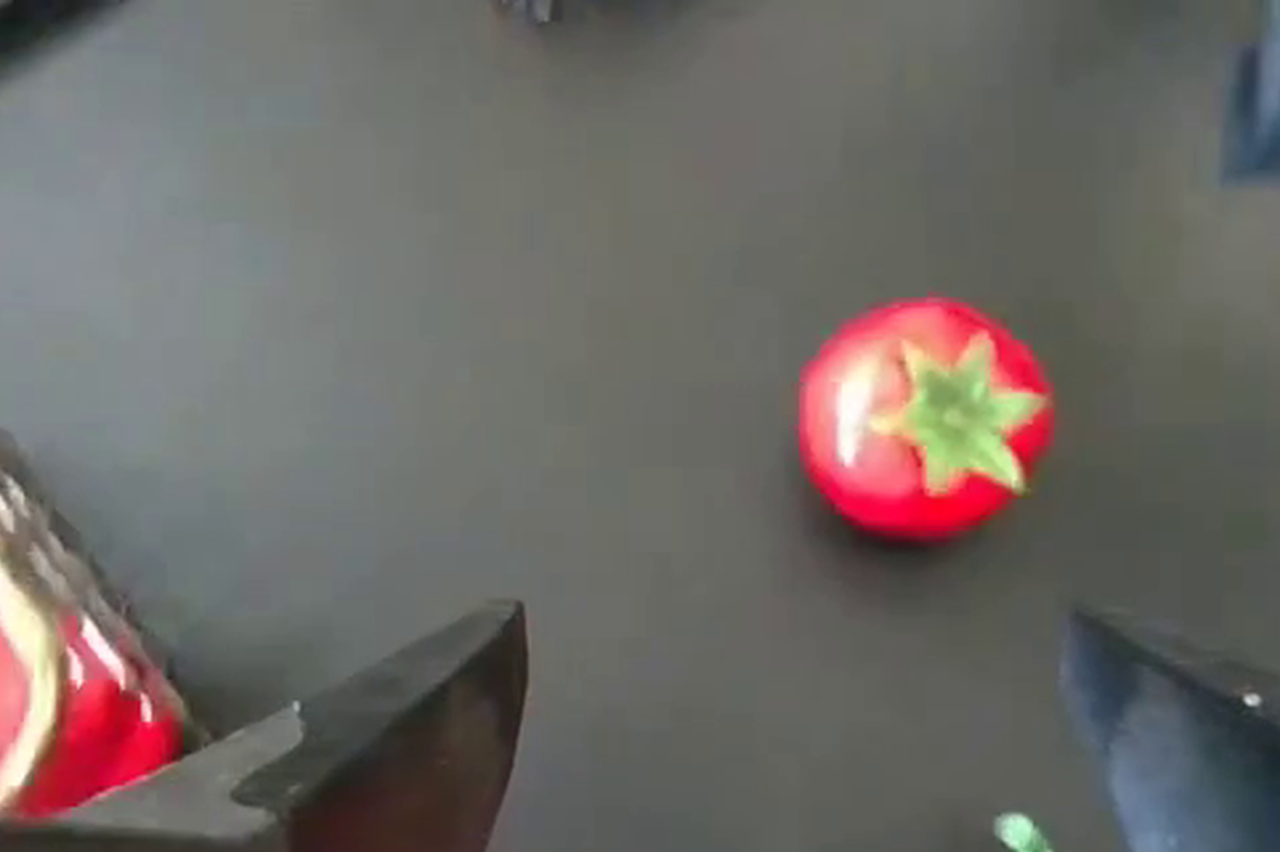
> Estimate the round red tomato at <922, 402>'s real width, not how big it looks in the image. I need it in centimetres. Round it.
My estimate is 7 centimetres.
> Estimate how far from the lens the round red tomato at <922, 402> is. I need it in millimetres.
223 millimetres or so.
